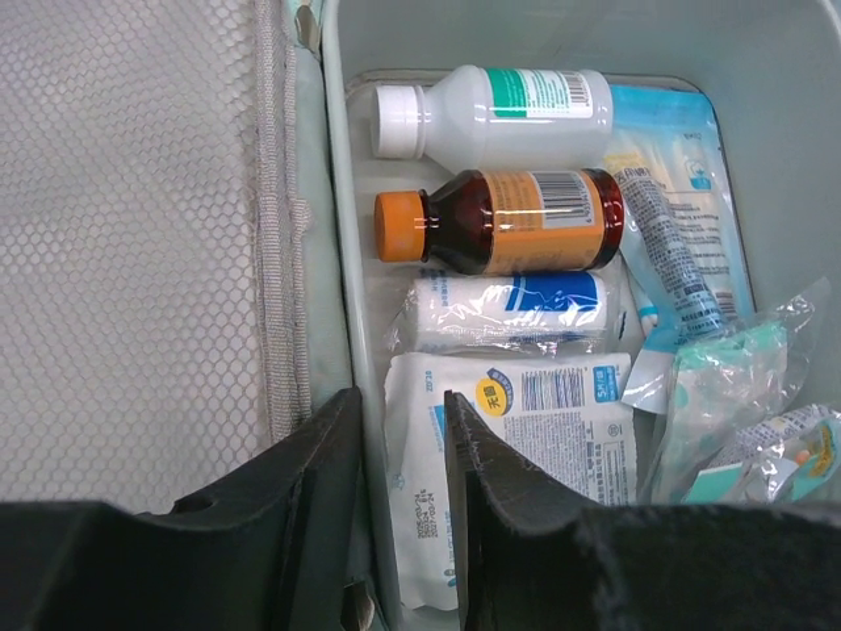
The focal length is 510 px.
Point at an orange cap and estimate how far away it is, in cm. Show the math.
Position in the image: (401, 226)
Opposite edges: (400, 192), (400, 260)
Span in the image = 260 - 192 = 68 px
Real span ≈ 2.7 cm
Depth = focal length · real span / span in the image = 510 · 2.7 / 68 = 20.2 cm
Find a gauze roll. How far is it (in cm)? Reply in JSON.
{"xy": [513, 309], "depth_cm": 20.9}
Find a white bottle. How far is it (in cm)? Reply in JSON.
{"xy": [493, 107], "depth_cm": 20.8}
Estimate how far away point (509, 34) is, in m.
0.231
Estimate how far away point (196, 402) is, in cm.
14.1
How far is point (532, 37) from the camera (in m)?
0.235
